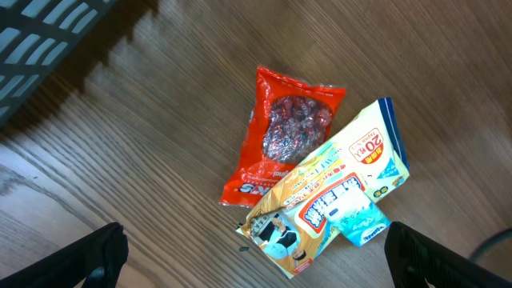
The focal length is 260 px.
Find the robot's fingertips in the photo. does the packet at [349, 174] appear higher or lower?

Higher

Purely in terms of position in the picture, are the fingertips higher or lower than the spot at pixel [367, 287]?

Higher

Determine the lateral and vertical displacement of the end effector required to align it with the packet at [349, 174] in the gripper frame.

Right: 10.3 cm and down: 8.5 cm

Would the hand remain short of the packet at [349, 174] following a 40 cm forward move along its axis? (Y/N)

N

